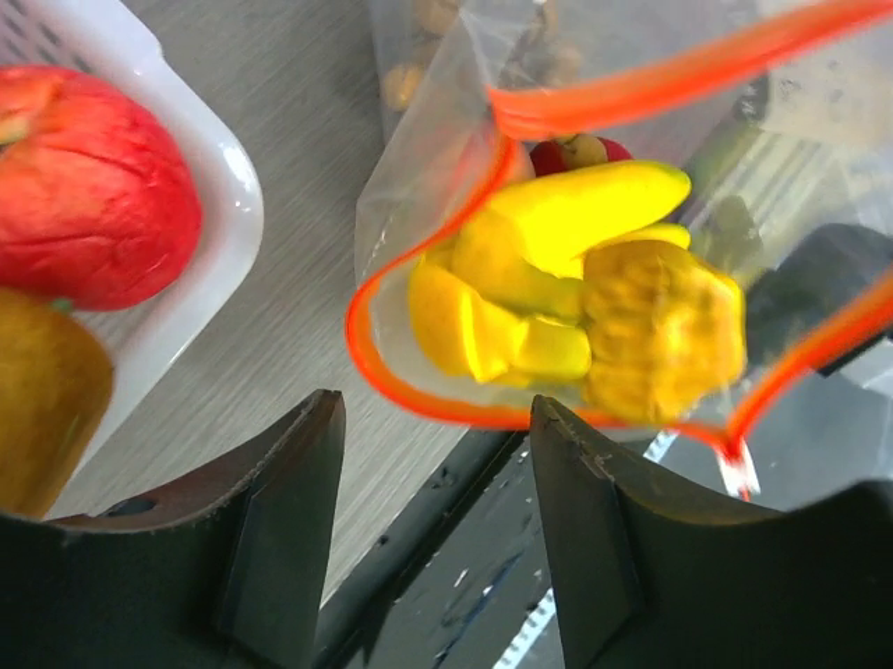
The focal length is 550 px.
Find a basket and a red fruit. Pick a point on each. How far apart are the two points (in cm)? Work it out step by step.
Basket: pixel (94, 35), depth ≈ 15.2 cm
Red fruit: pixel (101, 208), depth ≈ 13.5 cm
Offset in the image plane ≈ 5.4 cm
Depth offset = 15.2 − 13.5 = 1.7 cm
Straight-line distance = √(offset in the image plane² + depth offset²) = √(5.4² + 1.7²) = 5.7 cm
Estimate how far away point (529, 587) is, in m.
0.402
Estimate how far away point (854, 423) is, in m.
0.624
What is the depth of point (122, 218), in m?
0.139
